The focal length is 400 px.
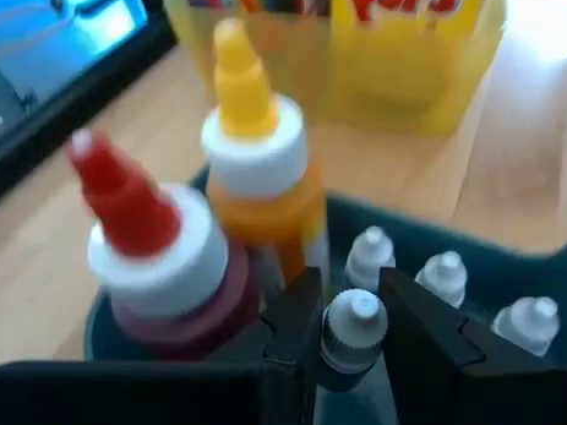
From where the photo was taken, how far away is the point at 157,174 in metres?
0.24

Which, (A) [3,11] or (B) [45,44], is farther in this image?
(A) [3,11]

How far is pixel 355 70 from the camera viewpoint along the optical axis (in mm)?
217

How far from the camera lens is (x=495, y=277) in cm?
14.2

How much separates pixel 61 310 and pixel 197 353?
0.12 m

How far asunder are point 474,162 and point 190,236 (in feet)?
0.61

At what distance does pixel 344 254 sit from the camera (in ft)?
0.58

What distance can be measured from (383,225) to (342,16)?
12.3cm

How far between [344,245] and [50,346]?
136mm

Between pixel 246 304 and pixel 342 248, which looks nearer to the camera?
pixel 246 304

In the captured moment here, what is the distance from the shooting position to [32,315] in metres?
0.19

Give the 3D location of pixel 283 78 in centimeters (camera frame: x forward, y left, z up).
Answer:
(23.5, 0.0, 7.9)

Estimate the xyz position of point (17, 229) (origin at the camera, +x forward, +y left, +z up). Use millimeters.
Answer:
(223, 143, -9)

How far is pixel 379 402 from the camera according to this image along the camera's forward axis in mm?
144

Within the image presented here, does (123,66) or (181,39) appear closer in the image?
(181,39)

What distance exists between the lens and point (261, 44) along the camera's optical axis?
22.2cm

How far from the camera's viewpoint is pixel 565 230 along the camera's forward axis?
18.1 centimetres
